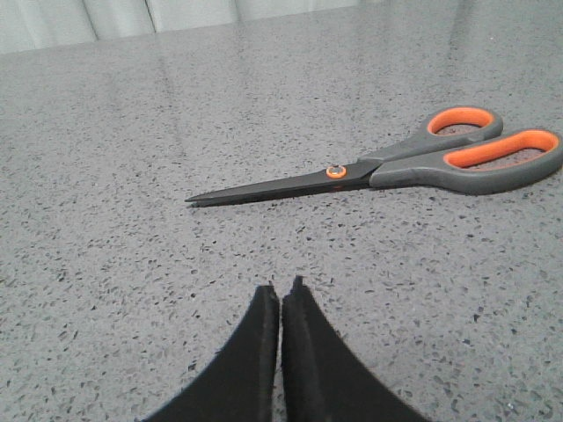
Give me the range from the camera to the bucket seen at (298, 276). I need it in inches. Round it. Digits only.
Not visible.
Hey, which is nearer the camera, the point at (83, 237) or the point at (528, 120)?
point at (83, 237)
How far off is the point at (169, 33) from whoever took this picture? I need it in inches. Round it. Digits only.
21
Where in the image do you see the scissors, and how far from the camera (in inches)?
(377, 172), 9 inches
